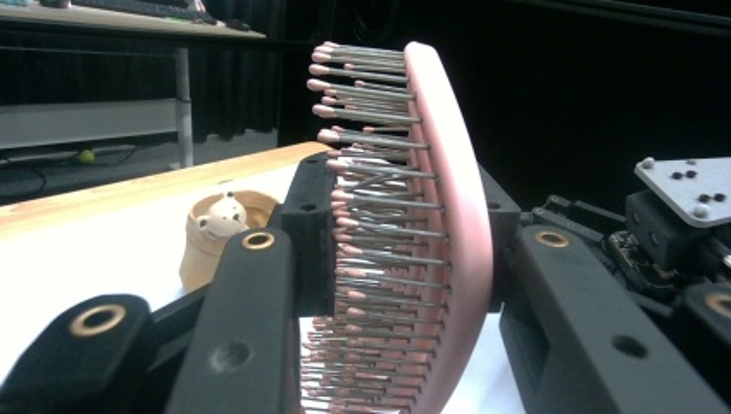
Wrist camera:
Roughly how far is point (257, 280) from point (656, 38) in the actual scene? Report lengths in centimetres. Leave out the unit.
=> 116.5
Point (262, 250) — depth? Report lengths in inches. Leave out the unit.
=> 2.8
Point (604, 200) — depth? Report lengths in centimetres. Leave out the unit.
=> 103.6
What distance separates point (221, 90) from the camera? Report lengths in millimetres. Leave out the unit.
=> 2177
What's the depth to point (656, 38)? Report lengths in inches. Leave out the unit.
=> 35.0
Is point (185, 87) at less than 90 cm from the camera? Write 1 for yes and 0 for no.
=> 0
